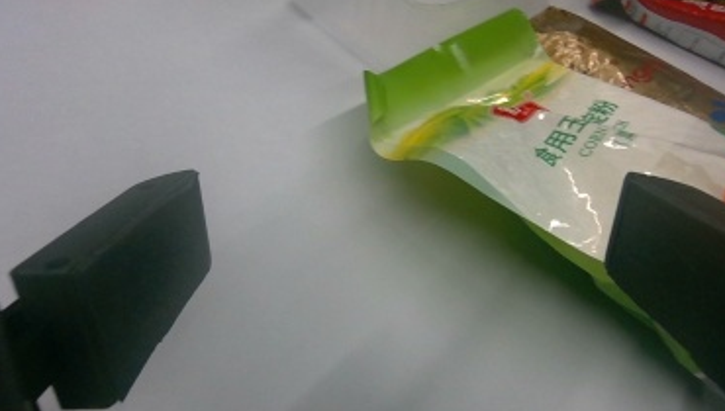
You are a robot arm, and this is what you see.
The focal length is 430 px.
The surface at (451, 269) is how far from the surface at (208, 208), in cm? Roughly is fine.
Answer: roughly 10 cm
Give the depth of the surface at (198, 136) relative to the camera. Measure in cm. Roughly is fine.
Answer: Approximately 21 cm.
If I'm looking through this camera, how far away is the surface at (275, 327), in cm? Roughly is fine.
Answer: The surface at (275, 327) sits about 15 cm away.
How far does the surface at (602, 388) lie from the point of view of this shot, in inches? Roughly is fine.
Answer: It's 6 in away.
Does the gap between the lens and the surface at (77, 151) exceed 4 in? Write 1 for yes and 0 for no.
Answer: 1
